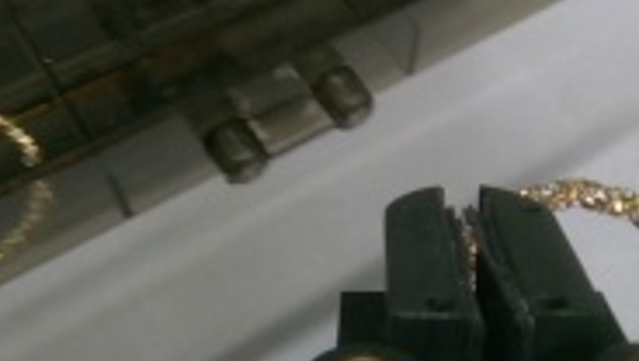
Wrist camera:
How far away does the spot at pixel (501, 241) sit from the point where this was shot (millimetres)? The camera is 92 millimetres from the spot at pixel (501, 241).
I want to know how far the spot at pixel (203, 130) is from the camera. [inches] It's about 5.9 inches away.
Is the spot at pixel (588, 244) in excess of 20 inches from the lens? no
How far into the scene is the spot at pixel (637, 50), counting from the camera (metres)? Roughly 0.274 metres.
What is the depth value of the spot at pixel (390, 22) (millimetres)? Looks like 155 millimetres.
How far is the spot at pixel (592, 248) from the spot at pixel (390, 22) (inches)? 4.6 inches or so.
